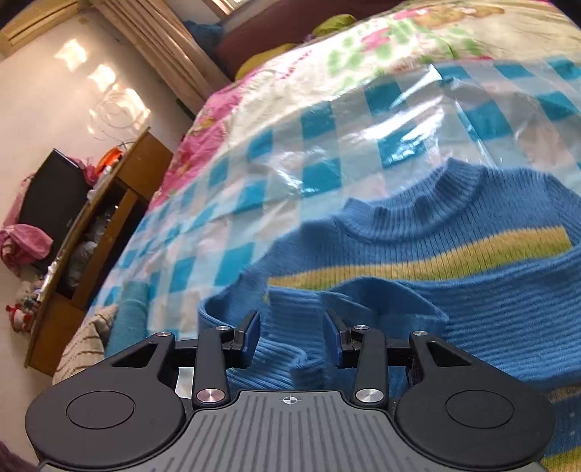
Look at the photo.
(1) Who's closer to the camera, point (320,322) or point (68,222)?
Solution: point (320,322)
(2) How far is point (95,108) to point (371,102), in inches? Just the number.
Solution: 81.8
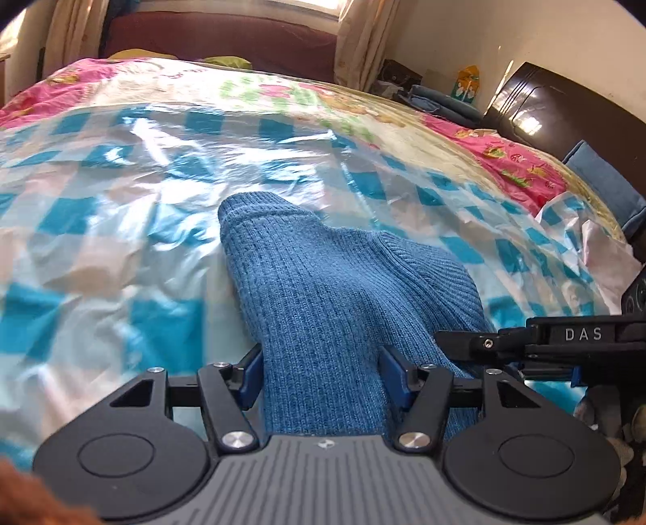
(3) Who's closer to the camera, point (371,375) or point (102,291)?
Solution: point (371,375)
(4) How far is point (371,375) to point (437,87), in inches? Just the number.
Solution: 89.1
